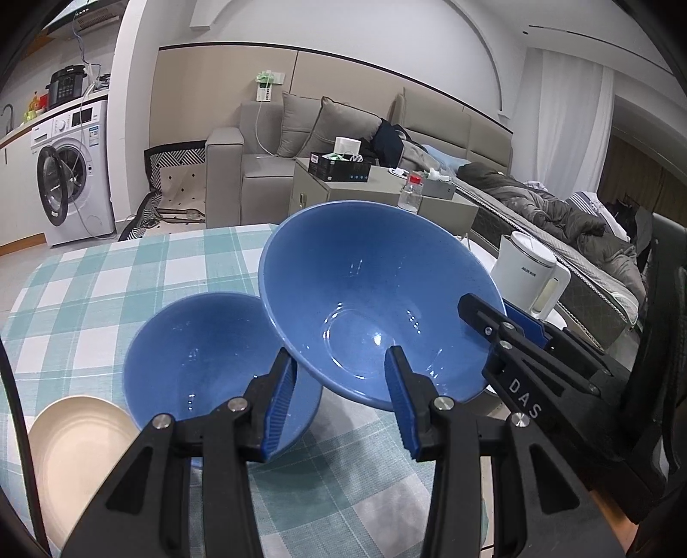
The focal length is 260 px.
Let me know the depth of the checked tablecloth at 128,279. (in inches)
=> 14 inches
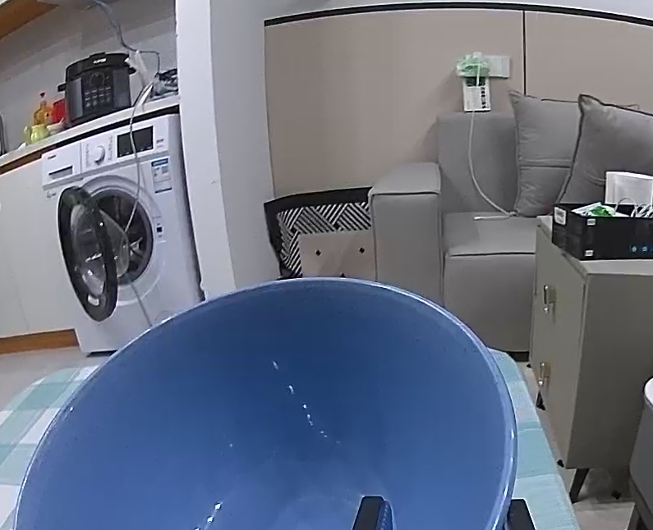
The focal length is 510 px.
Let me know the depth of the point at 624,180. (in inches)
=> 35 inches
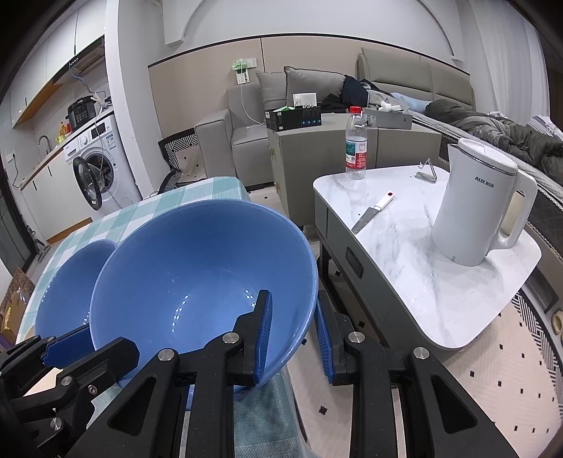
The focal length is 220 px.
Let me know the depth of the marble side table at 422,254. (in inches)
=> 15 inches
